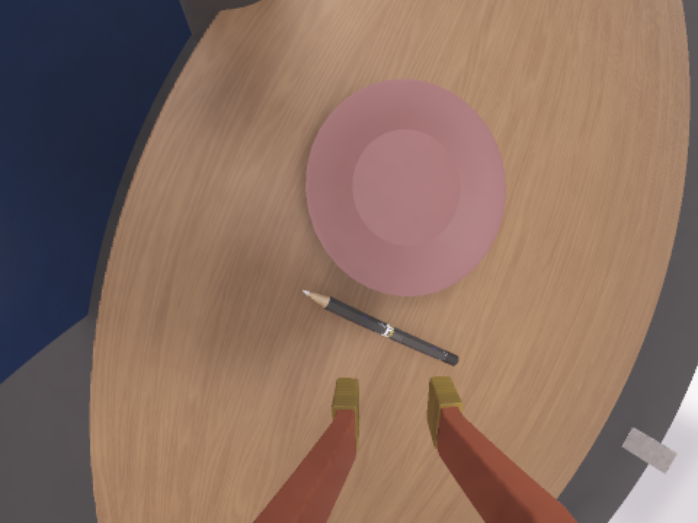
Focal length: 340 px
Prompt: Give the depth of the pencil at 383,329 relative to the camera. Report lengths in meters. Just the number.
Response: 0.231

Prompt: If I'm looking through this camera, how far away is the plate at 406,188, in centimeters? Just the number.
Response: 22.3

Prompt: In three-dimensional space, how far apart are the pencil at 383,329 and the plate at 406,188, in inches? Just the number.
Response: 3.9

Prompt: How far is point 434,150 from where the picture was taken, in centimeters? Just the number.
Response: 22.3

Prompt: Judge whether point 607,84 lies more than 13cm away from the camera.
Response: yes

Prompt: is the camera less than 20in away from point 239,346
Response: yes

